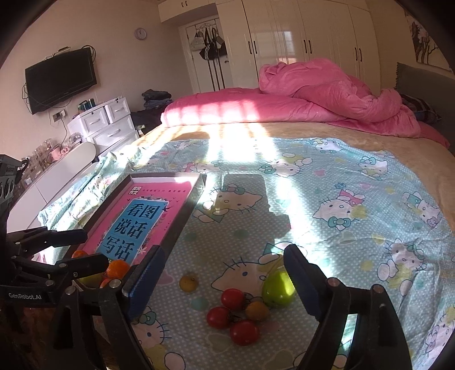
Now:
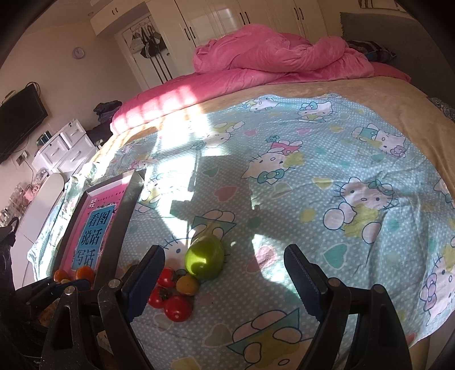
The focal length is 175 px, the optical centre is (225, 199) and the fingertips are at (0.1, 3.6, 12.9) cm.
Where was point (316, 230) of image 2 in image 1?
[371, 279]
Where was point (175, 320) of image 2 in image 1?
[240, 343]
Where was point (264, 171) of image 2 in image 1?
[334, 216]
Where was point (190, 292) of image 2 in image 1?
[260, 318]
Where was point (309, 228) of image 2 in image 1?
[367, 276]
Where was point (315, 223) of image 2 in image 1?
[371, 273]
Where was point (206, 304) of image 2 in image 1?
[272, 331]
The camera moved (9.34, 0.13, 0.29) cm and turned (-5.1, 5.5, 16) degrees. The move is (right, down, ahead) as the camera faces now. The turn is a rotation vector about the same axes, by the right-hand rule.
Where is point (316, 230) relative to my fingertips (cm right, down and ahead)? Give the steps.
In image 1: (371, 279)
Lens distortion: too large to triangulate
Depth ~ 16.8 cm
Right of the camera ~ 9.8 cm
Down from the camera ~ 3.4 cm
From the fingertips = (right, down, depth) - fingertips = (9.8, 3.4, 16.8) - (0.1, 3.6, 12.9) = (9.7, -0.2, 3.9) cm
Between the fingers? no
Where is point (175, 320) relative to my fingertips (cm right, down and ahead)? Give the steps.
In image 1: (240, 343)
Lens distortion: too large to triangulate
Depth ~ 14.4 cm
Right of the camera ~ -5.3 cm
Down from the camera ~ 12.6 cm
From the fingertips = (right, down, depth) - fingertips = (-5.3, 12.6, 14.4) - (0.1, 3.6, 12.9) = (-5.4, 9.0, 1.5) cm
Between the fingers? no
